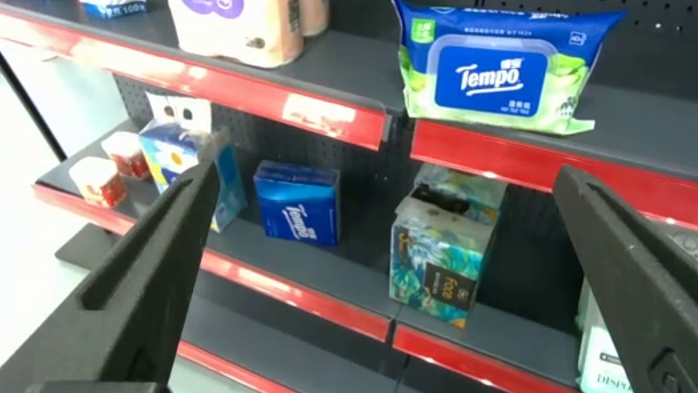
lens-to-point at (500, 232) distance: 0.845 metres.
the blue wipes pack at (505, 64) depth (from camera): 0.391 metres.
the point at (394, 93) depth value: 0.459 metres.
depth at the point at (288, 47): 0.495 metres.
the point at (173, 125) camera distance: 0.771 metres.
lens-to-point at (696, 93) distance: 0.464 metres.
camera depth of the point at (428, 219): 0.607 metres.
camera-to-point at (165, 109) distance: 0.764 metres.
